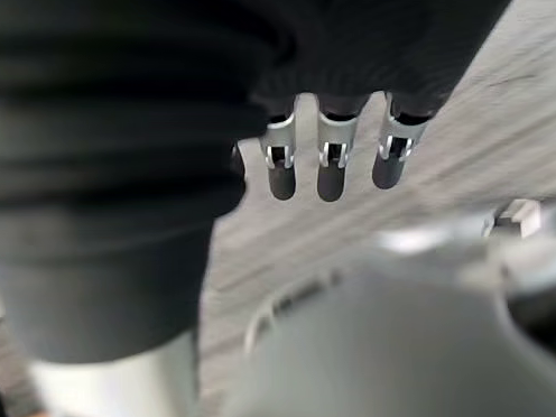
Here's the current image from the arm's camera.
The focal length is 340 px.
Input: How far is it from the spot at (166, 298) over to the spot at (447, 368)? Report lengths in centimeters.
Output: 8.8
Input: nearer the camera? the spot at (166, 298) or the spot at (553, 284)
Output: spot at (166, 298)
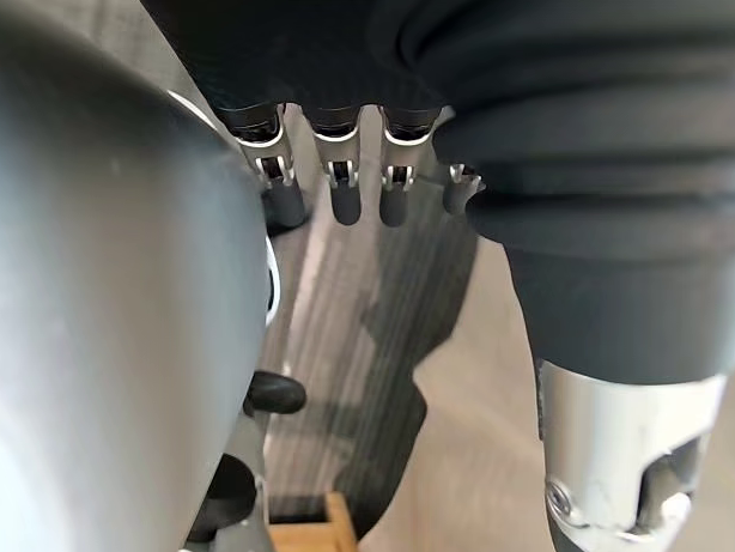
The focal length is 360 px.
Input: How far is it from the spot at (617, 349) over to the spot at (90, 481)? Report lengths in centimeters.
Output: 11.9
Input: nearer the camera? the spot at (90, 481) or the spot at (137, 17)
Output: spot at (90, 481)
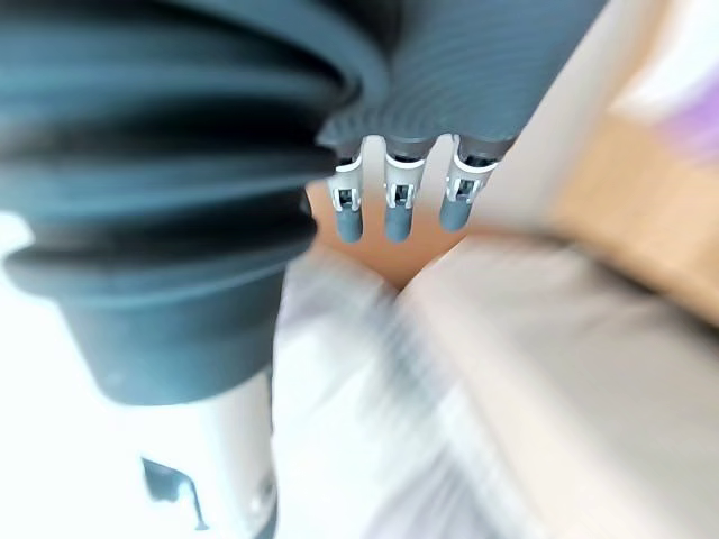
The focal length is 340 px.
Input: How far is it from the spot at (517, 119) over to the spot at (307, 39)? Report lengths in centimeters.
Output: 5.8
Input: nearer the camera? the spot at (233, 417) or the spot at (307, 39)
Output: spot at (307, 39)
